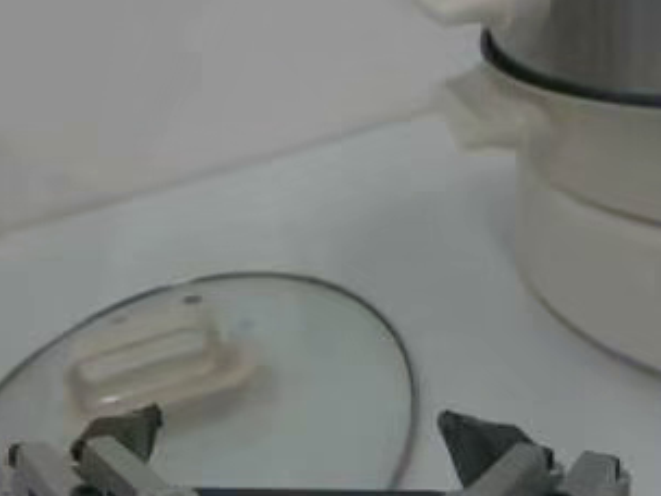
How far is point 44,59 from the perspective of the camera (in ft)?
2.046

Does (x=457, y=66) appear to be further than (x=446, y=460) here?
Yes

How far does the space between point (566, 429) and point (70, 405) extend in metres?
0.260

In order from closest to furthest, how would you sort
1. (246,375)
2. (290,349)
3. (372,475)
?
1. (372,475)
2. (246,375)
3. (290,349)

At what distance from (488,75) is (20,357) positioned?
366 mm

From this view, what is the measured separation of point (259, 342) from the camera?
0.448 m

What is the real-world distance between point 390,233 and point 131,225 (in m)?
0.248

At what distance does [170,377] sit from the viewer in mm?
384

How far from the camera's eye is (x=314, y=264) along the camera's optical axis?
0.519m

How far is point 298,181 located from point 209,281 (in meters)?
0.155

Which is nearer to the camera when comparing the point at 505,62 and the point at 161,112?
the point at 505,62

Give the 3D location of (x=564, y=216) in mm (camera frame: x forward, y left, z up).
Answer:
(363, -115, 15)

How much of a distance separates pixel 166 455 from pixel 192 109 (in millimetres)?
377

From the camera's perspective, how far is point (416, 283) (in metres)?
0.475

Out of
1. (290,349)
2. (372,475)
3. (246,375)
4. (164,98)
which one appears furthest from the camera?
(164,98)

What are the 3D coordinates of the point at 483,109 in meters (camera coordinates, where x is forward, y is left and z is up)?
(0.355, -0.074, 0.067)

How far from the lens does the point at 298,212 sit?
59.1 cm

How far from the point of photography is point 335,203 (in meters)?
0.592

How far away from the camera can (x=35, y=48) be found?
2.028 feet

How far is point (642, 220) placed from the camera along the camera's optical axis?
1.061 feet

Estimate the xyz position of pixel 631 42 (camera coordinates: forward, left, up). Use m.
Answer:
(0.277, -0.112, 0.077)

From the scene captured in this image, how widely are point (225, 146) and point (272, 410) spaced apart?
35.6cm

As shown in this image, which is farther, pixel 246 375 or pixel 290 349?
pixel 290 349
